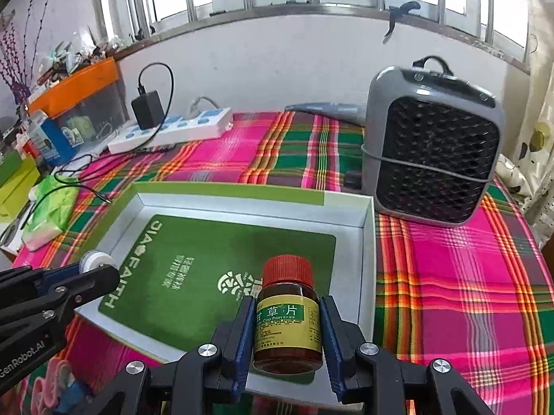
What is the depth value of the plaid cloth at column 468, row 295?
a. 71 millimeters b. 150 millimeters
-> b.
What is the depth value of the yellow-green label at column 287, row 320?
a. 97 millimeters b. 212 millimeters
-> a.
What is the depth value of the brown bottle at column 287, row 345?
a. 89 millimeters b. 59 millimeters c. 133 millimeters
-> a.
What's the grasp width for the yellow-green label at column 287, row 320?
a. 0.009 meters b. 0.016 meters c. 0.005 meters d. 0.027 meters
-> d.
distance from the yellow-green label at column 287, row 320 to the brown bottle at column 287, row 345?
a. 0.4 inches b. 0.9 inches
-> a.
